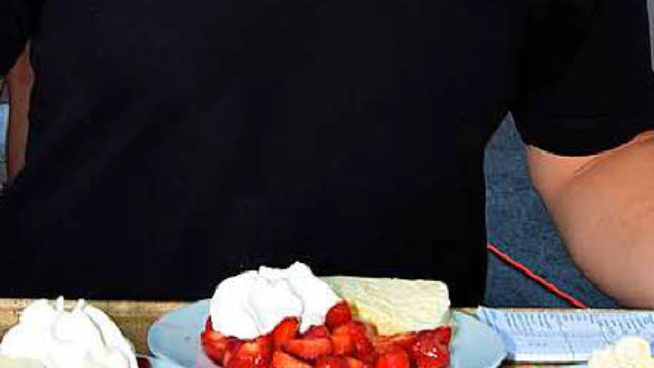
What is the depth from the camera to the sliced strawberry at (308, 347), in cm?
214.1
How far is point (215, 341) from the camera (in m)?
2.151
